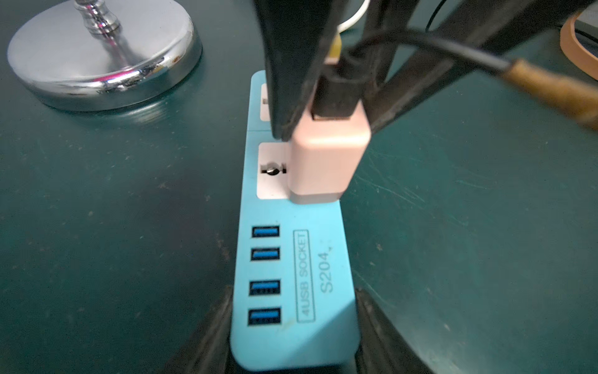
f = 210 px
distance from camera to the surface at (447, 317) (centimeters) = 10.6
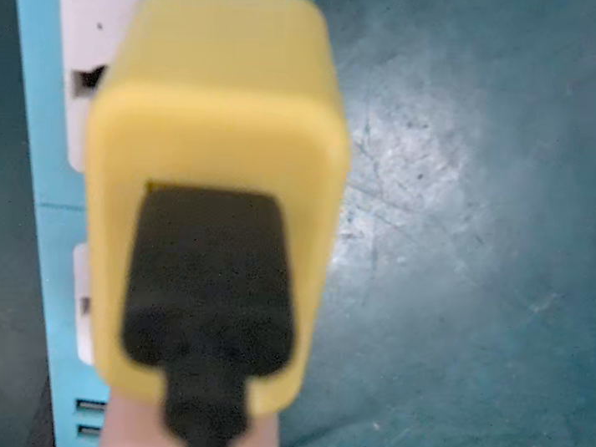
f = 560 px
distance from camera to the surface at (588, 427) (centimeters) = 19.9
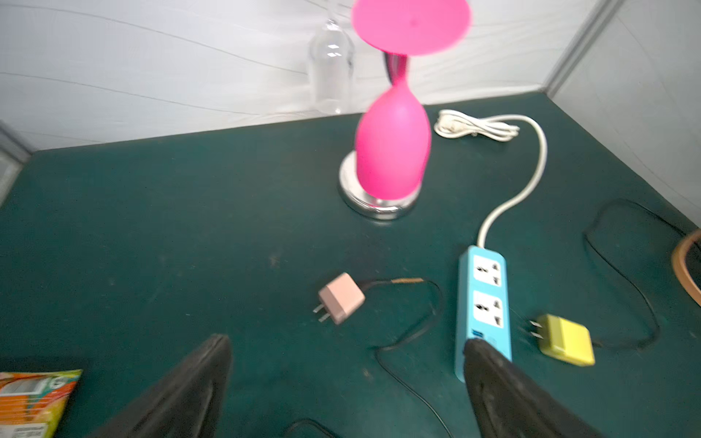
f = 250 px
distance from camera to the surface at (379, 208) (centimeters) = 39.3
